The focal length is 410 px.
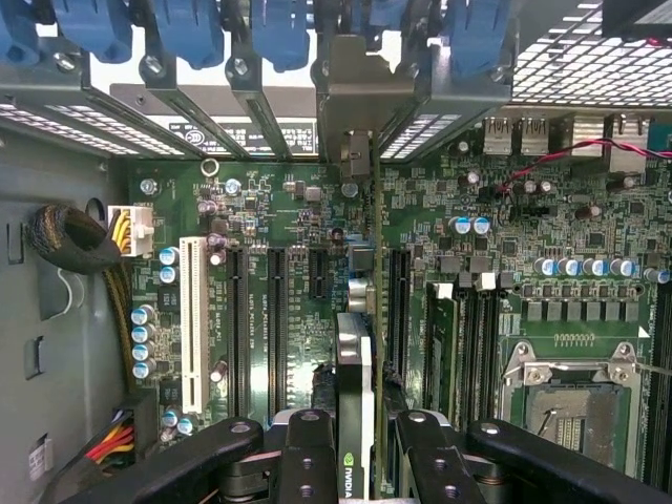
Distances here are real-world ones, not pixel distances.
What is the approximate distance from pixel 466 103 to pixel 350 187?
0.347ft

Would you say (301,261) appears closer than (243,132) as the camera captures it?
No

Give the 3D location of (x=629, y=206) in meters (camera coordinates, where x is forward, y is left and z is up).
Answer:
(0.213, -0.153, 0.026)

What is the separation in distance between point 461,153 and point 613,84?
0.232 ft

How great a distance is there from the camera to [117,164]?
201 millimetres

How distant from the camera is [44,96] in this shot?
10.1cm

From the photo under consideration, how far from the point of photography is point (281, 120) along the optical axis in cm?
13.1

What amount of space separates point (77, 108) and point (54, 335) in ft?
0.314

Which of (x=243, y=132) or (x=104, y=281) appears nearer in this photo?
(x=243, y=132)

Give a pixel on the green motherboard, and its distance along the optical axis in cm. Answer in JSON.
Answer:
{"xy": [284, 211], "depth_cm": 20.8}

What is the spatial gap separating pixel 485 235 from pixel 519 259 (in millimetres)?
22

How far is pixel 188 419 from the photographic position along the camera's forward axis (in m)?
0.208

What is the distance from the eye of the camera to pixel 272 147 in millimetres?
175

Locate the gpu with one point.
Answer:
[356, 368]

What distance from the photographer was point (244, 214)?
0.207m

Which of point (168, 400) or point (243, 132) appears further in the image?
point (168, 400)

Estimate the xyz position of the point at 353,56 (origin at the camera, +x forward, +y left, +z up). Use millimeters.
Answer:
(97, -4, 47)

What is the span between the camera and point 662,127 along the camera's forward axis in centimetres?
20.1

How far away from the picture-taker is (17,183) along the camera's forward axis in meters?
0.140

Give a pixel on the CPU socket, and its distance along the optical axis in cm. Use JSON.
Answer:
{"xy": [572, 399], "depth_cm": 21.8}
